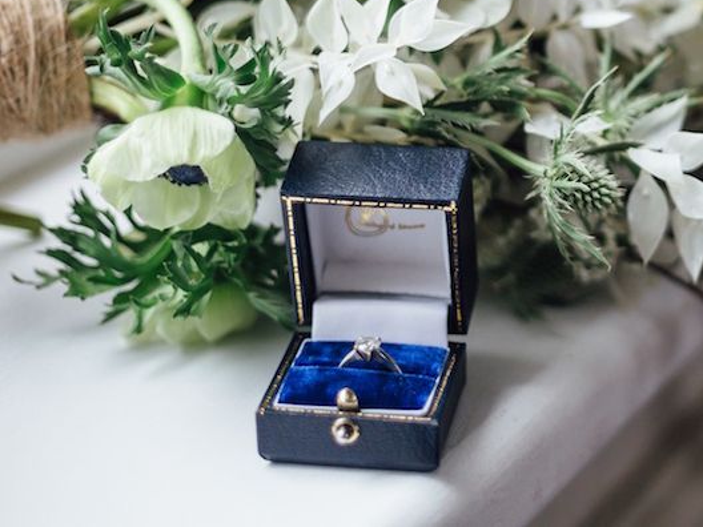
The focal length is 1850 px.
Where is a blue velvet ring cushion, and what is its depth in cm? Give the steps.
Position in the image: (362, 377)
Endpoints: (284, 378), (441, 374)
Apparent size = √((441 - 284)² + (378 - 374)²) = 157 px
Actual size ≈ 4.5 cm
Depth = focal length × actual size / apparent size = 1850 × 4.5 / 157 = 53.0 cm
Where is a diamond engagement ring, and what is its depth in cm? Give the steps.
Position in the image: (370, 353)
Endpoints: (348, 351), (397, 362)
Apparent size = √((397 - 348)² + (362 - 351)²) = 50 px
Actual size ≈ 1.5 cm
Depth = focal length × actual size / apparent size = 1850 × 1.5 / 50 = 55.5 cm
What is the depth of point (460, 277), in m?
0.539
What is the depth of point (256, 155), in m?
0.523
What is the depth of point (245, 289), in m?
0.567
